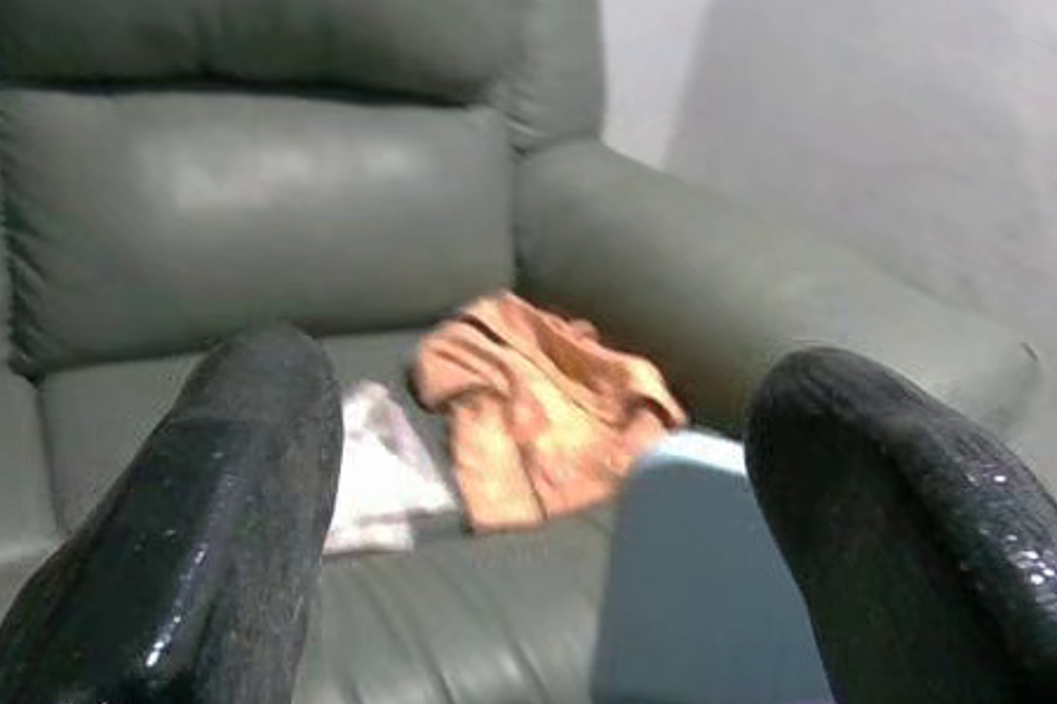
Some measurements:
Operator: What does the orange cloth measure across (centimeters)? Leave out the unit.
Robot: 20.0
Operator: What depth does the camera see the orange cloth at (centimeters)? Leave out the unit.
Robot: 86.5
